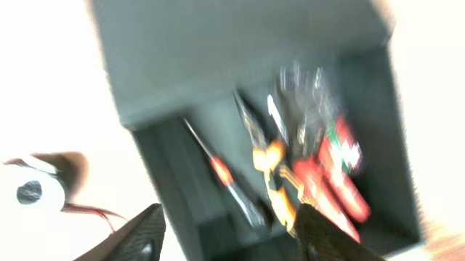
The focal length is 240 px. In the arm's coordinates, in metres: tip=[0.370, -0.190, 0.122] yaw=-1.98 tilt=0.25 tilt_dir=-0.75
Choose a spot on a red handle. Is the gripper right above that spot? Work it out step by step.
Red handle: at (307, 170)
Where the gripper would land: (219, 134)
Gap right in the picture ≈ 0.082 m
Gap up in the picture ≈ -0.030 m
Picture right, in the arm's axes = (cos(yaw), sin(yaw)) = (cos(-1.98), sin(-1.98)) = (-0.398, -0.917)
Picture up, in the arm's axes = (-sin(yaw), cos(yaw)) = (0.917, -0.398)
Move = gap right × picture right + gap up × picture up = 0.082 × (-0.398, -0.917) + (-0.030) × (0.917, -0.398) = (-0.060, -0.063) m
Target = tip + move = (0.370, -0.190) + (-0.060, -0.063) = (0.310, -0.253) m
Length of the move = √((-0.060)² + (-0.063)²) = 0.087 m
Lined up (within 0.02 m)? 0.087 ≥ 0.02, so no
